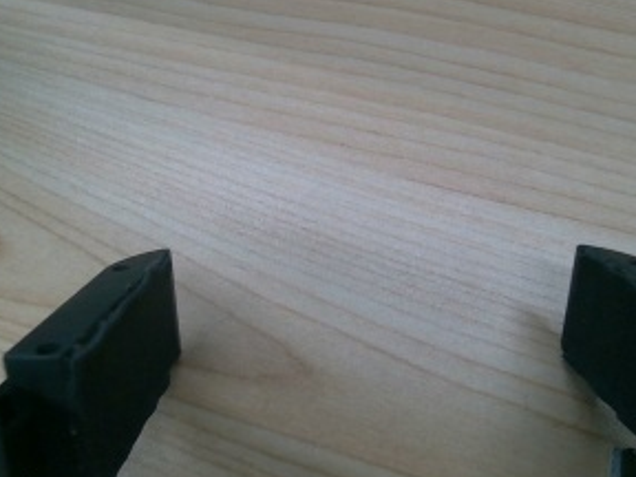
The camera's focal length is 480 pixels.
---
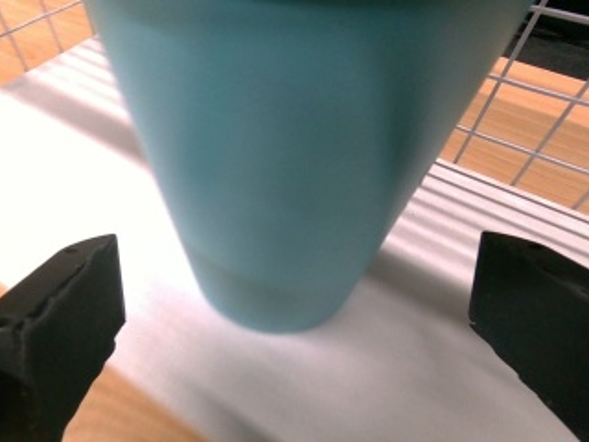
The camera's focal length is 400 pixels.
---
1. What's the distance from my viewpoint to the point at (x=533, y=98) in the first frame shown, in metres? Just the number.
0.151
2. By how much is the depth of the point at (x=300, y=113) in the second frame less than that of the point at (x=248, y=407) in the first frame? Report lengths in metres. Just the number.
0.053
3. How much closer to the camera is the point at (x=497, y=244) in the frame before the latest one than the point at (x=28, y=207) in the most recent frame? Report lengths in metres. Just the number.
0.033
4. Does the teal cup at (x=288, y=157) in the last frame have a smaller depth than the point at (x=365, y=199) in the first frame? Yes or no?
Yes
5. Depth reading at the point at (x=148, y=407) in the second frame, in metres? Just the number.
0.132
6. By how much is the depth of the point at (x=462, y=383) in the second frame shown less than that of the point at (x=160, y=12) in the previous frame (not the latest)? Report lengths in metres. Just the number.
0.039
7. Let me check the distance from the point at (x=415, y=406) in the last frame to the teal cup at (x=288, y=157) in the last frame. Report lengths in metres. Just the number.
0.101
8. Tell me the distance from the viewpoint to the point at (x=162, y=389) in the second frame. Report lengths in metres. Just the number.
0.124
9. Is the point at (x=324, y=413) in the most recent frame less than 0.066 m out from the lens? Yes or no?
No
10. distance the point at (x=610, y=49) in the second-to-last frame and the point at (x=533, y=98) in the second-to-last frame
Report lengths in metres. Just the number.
0.037
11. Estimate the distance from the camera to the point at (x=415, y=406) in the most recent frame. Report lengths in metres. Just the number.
0.129
